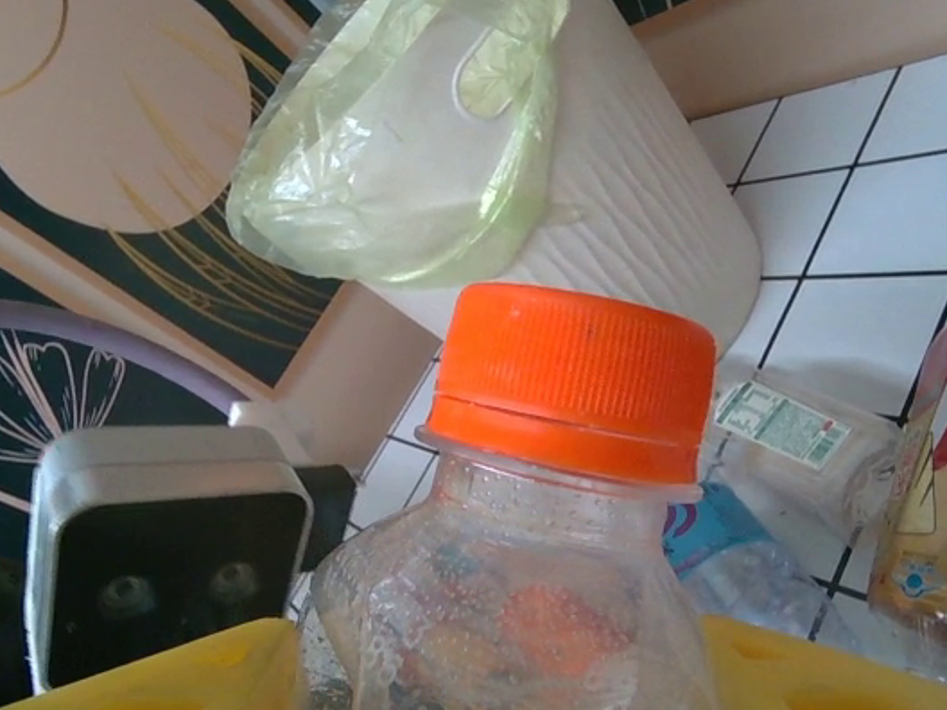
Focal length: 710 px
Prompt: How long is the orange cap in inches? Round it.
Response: 1 inch

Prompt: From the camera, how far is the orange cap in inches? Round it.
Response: 3 inches

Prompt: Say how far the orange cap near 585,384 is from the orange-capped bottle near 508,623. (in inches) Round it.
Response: 1 inch

